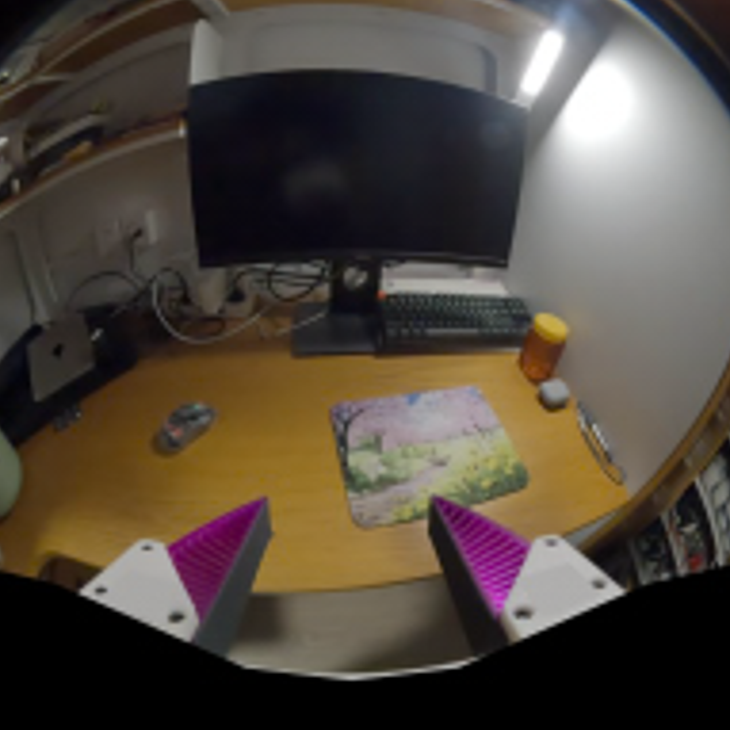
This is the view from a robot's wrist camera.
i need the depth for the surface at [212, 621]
Roughly 0.063 meters from the viewpoint.
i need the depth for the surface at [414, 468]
Roughly 0.449 meters from the viewpoint.
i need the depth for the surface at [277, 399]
Roughly 0.536 meters from the viewpoint.
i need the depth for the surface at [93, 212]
Roughly 0.561 meters from the viewpoint.
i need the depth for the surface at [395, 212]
Roughly 0.499 meters from the viewpoint.
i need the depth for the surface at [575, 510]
Roughly 0.396 meters from the viewpoint.
